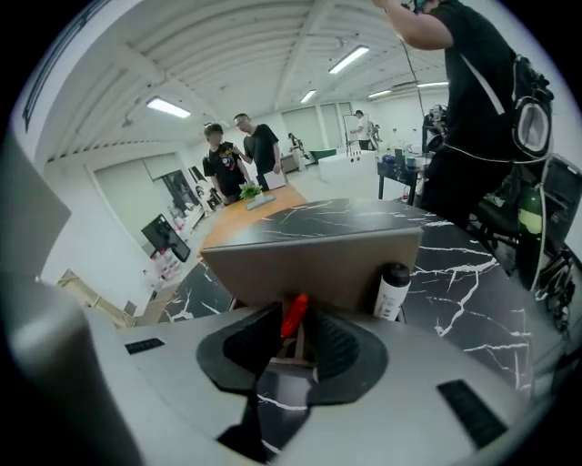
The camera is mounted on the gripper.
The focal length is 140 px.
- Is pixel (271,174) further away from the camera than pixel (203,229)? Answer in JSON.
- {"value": false}
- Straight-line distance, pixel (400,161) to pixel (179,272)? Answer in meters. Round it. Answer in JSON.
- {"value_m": 3.8}
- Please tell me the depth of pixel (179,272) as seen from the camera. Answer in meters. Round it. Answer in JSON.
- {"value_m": 2.2}
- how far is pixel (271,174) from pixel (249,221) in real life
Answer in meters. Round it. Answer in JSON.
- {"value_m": 0.8}
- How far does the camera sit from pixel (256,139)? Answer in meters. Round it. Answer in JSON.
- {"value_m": 1.5}
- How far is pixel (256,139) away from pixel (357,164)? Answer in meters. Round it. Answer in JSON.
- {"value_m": 3.0}
